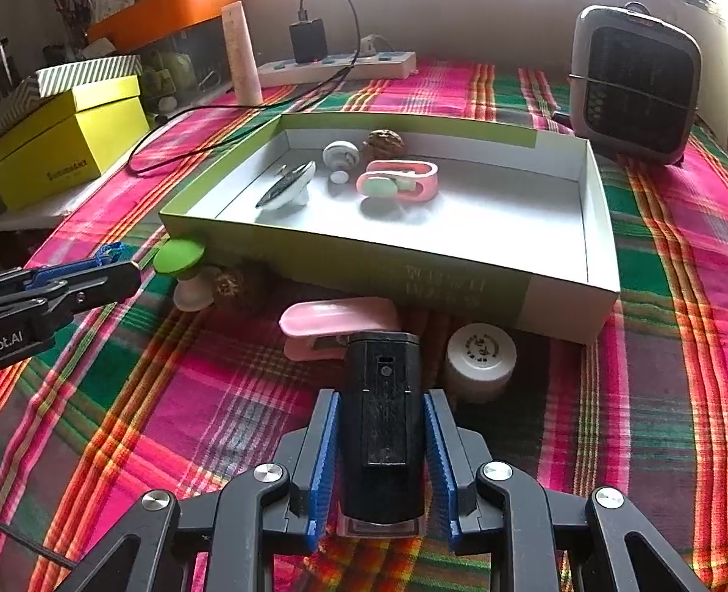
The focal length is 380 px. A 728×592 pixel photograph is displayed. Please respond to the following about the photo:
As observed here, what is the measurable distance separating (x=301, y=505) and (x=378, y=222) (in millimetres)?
172

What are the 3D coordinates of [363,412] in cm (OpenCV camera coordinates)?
(0.0, 3.4, 10.7)

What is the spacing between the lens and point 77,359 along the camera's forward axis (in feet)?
0.589

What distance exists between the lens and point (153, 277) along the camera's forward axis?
0.715ft

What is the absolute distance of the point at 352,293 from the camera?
181 millimetres

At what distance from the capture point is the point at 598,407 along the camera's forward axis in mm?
127

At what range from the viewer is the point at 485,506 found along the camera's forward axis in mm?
70

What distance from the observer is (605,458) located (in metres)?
0.112

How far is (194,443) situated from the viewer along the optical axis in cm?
13.9

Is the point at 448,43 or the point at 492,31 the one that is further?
the point at 448,43

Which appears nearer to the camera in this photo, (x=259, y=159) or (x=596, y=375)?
(x=596, y=375)

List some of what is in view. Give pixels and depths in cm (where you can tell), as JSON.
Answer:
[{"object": "white cap", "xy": [481, 352], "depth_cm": 13.3}, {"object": "plaid cloth", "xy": [716, 324]}]

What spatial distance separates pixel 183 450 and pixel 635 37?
0.399 m

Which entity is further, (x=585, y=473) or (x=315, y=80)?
(x=315, y=80)

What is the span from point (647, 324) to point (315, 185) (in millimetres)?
225

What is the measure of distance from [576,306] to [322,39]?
0.534m

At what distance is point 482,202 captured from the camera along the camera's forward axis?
0.220 m

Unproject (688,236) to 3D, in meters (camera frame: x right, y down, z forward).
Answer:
(0.222, -0.043, 0.184)
